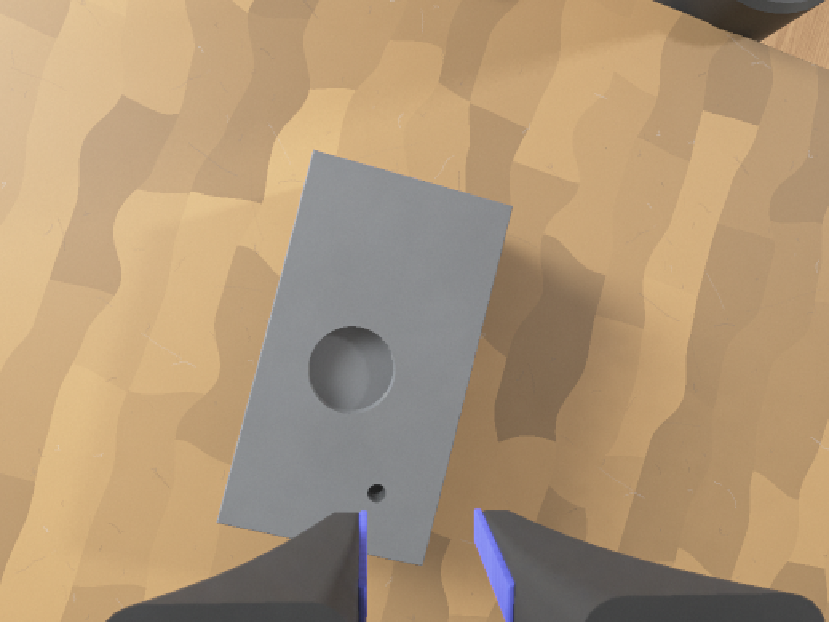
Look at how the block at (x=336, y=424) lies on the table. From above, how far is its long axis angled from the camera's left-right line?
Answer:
76 deg
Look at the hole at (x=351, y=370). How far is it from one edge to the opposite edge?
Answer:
3 cm
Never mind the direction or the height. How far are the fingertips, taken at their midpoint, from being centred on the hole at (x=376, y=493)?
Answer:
2 cm
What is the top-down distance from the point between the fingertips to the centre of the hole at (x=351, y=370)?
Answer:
3 cm
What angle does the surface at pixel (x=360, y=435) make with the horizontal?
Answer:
0 deg
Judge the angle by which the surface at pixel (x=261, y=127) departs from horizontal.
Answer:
0 deg
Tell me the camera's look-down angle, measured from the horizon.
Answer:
80 deg
